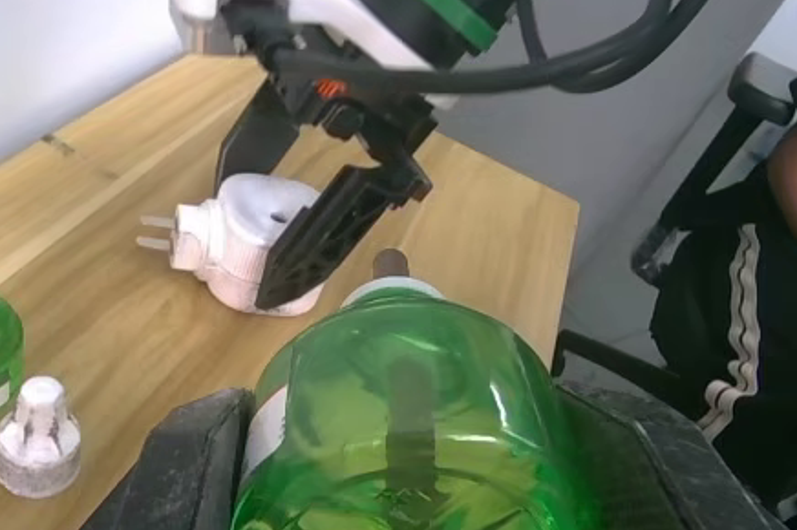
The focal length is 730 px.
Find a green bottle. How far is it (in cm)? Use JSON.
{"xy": [414, 519], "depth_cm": 7.9}
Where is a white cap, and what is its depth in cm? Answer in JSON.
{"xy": [37, 439], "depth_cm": 23.9}
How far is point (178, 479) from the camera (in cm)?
7.2
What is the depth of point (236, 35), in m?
0.23
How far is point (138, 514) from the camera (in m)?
0.07
